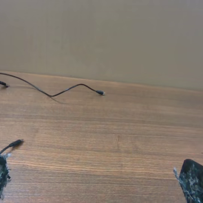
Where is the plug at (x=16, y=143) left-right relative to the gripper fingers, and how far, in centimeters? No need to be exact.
14 cm left
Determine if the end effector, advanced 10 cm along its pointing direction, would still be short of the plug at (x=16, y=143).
yes
